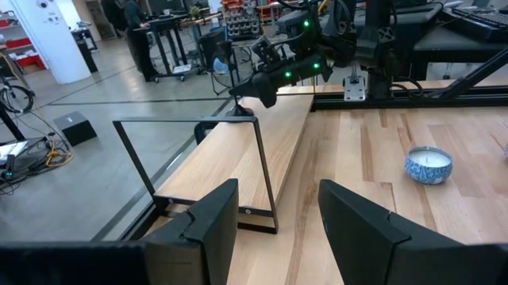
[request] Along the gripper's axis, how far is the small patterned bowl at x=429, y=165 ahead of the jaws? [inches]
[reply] I'd say 10.2 inches.
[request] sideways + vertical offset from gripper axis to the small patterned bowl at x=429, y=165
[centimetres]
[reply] The gripper should go 25.3 centimetres right and 10.6 centimetres down.
